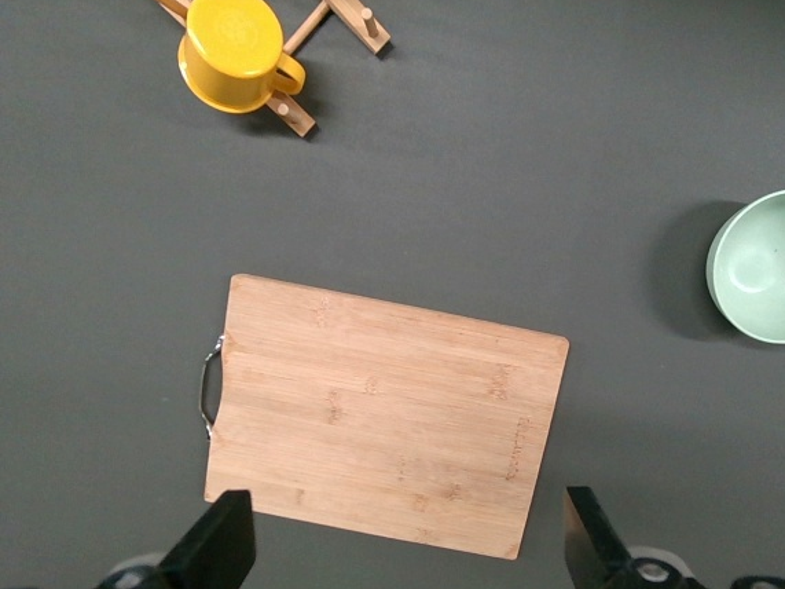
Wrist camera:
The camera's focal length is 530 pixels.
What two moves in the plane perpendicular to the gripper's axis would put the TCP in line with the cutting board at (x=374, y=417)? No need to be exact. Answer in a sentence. It's 0.06 meters to the left and 0.07 meters down in the gripper's frame.
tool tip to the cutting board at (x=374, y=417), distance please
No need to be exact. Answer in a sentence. Right now, the cutting board at (x=374, y=417) is 0.38 meters from the gripper tips.
